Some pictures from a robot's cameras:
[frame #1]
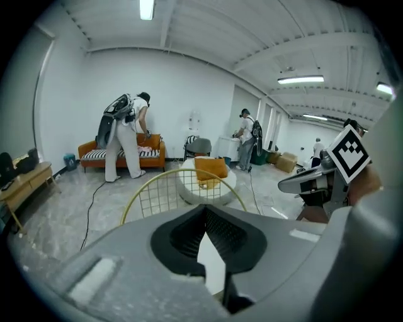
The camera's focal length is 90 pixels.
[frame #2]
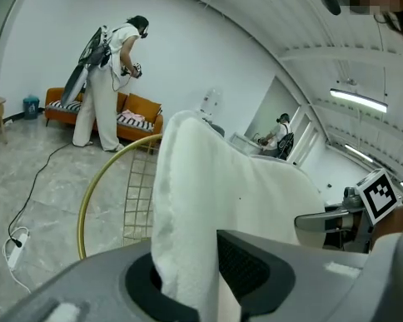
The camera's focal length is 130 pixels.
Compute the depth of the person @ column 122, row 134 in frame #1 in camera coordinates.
Roughly 1.09 metres

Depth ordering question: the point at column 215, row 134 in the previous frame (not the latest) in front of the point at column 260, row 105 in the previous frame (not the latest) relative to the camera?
Yes

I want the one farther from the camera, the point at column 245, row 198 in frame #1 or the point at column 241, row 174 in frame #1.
The point at column 241, row 174 in frame #1

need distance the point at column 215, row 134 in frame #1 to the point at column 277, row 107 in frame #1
Roughly 3.87 metres

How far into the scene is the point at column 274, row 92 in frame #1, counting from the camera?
Roughly 2.77 metres

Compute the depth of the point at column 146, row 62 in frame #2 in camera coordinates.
Roughly 1.72 metres

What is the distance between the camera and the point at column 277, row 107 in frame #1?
Roughly 3.73 metres

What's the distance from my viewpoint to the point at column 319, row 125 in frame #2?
Roughly 3.78 metres

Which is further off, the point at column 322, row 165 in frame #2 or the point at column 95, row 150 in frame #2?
The point at column 322, row 165 in frame #2

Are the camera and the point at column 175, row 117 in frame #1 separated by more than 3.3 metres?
No

